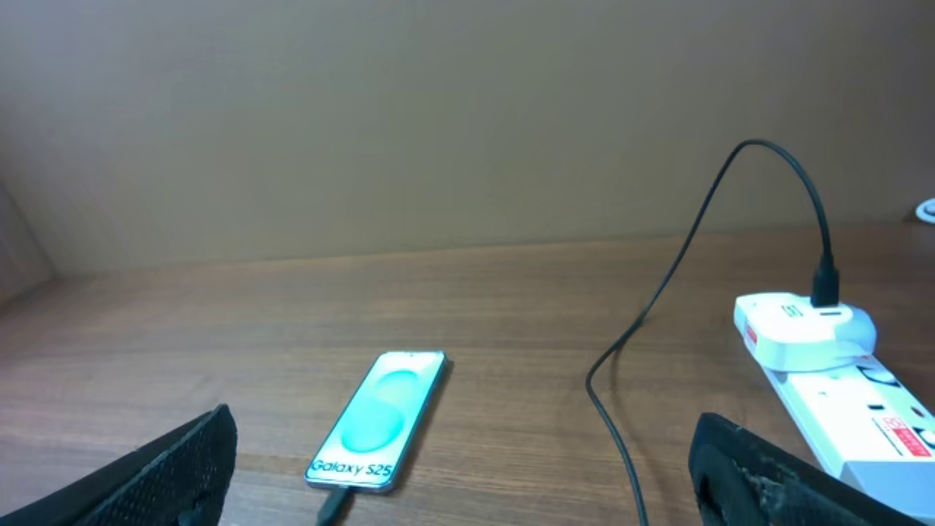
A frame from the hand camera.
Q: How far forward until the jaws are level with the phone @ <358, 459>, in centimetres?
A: About 17.3 centimetres
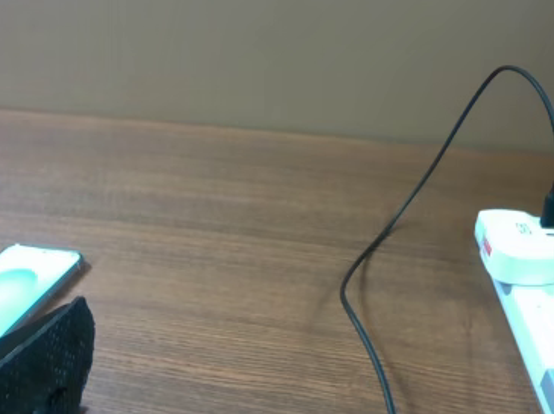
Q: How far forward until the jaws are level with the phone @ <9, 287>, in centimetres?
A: About 20.8 centimetres
